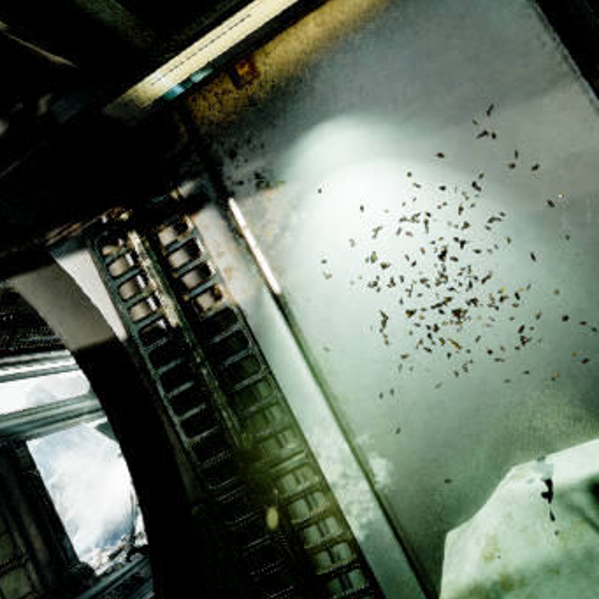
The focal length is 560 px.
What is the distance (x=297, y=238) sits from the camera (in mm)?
2587

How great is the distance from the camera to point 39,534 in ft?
31.7

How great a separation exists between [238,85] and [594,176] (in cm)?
165

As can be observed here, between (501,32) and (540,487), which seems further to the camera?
(501,32)

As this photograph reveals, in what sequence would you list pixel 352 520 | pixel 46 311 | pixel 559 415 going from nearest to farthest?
pixel 559 415
pixel 352 520
pixel 46 311

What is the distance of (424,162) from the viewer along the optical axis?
240cm

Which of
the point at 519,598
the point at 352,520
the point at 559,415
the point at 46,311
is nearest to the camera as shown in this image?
the point at 519,598

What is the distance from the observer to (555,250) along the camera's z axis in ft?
7.32

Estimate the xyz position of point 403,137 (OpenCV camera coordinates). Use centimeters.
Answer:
(46, -71, 243)

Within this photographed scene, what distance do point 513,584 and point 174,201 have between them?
2.15 meters

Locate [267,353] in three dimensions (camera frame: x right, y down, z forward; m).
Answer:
(-0.14, 0.25, 2.60)

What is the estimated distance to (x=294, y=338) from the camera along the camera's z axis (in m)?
2.59

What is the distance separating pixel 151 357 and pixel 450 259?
152 cm

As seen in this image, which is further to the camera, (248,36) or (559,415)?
(248,36)

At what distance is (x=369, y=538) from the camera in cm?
245

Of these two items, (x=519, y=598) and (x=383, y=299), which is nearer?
(x=519, y=598)

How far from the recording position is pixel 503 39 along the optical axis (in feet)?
7.55

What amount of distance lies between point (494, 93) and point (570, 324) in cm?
102

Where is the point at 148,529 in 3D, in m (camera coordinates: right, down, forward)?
(-0.72, 1.11, 2.79)

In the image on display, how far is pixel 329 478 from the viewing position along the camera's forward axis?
8.22 ft

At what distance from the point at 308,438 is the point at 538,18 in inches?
80.8

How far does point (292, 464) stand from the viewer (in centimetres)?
259

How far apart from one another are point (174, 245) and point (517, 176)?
63.5 inches
